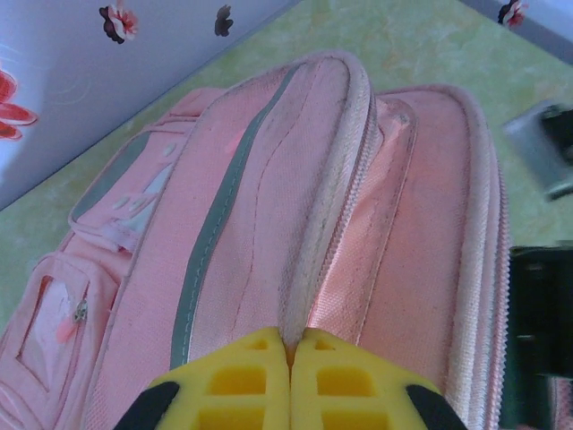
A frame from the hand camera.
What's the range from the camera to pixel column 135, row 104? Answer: Estimated at 45.0 cm.
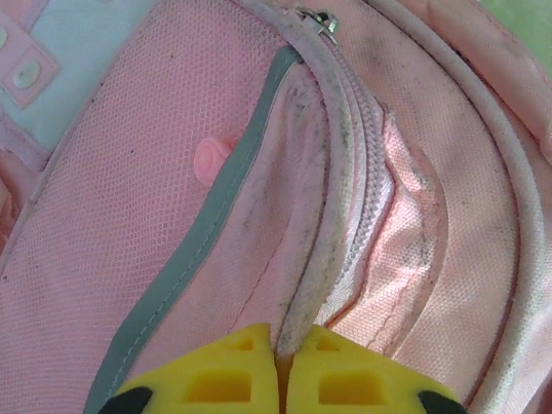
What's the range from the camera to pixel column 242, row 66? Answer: Estimated at 12.0 cm.
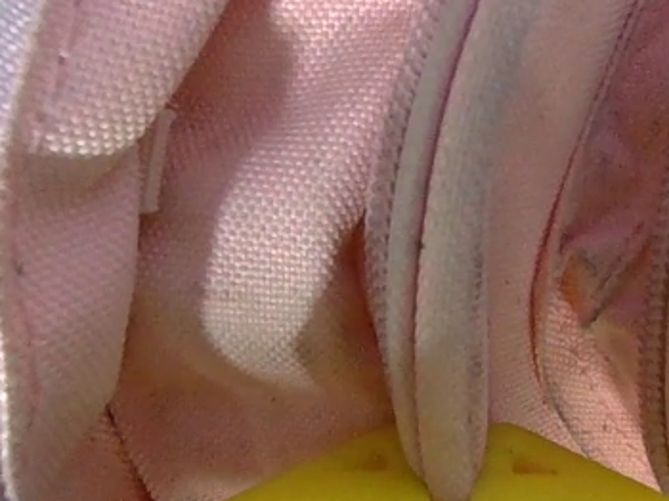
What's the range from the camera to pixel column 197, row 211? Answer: Estimated at 8.8 cm.
